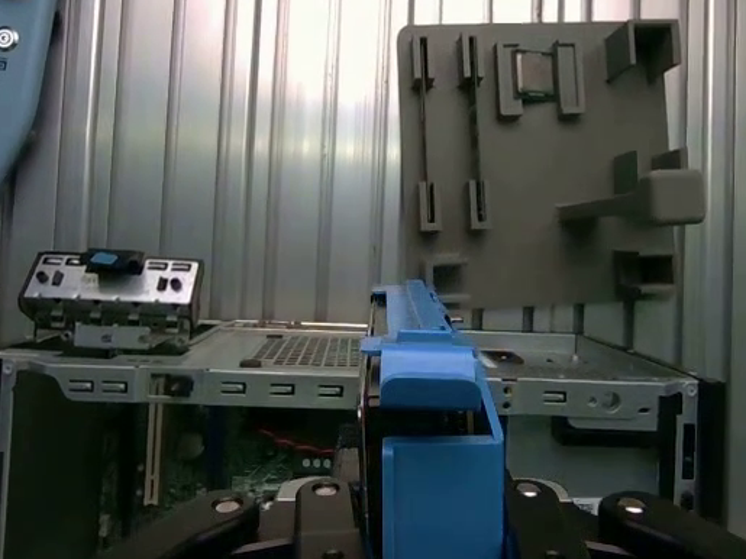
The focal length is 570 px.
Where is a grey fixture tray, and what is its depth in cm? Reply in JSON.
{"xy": [548, 190], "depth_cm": 43.7}
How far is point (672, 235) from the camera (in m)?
0.440
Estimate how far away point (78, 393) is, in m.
0.256
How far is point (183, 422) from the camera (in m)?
0.406
